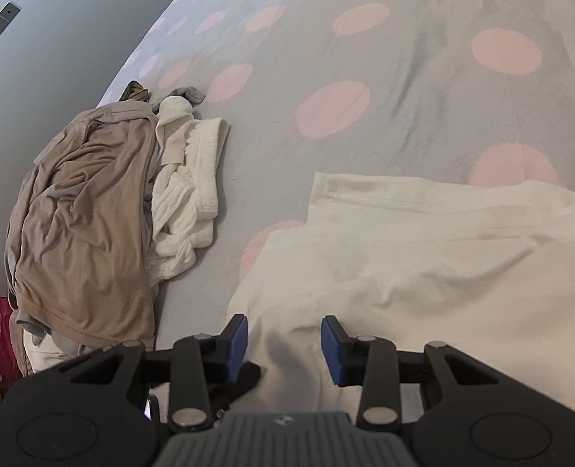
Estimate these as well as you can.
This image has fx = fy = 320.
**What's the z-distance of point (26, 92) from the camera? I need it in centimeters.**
104.1 centimetres

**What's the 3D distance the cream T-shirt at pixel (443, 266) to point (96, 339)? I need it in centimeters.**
32.4 centimetres

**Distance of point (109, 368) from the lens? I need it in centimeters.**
7.4 centimetres

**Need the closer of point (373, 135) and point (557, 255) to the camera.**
point (557, 255)

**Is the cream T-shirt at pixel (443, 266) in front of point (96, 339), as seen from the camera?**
yep

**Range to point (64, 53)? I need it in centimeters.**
114.2 centimetres

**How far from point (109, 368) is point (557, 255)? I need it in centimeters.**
21.4 centimetres

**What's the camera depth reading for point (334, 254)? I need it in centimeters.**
21.4 centimetres

